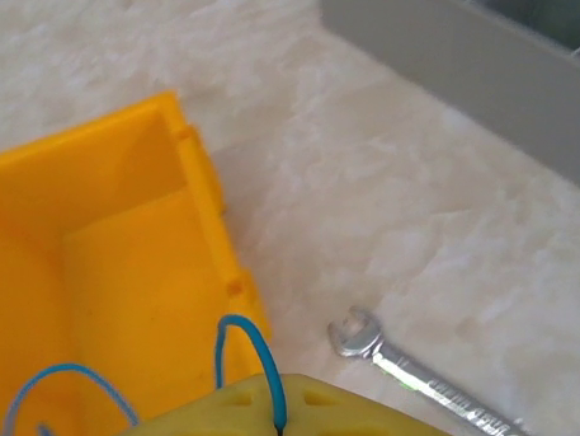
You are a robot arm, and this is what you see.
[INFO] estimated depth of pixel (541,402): 9.5 inches
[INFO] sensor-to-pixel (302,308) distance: 11.0 inches
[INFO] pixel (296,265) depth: 11.5 inches
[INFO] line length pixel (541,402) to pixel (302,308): 4.9 inches
